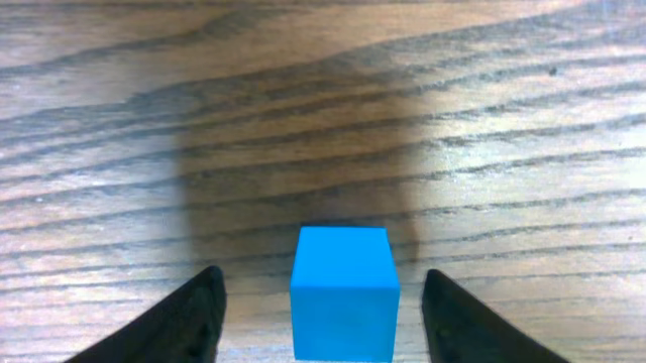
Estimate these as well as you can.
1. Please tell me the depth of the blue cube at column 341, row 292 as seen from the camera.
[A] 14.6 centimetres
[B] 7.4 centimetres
[B]
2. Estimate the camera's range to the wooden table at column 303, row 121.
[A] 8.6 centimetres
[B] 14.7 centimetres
[A]
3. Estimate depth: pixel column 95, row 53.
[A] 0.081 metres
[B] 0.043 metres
[A]
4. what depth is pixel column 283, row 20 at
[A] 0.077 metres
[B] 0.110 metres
[A]
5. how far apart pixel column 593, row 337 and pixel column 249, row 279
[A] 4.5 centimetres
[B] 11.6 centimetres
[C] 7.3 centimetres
[B]
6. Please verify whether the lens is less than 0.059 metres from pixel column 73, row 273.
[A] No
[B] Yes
[A]
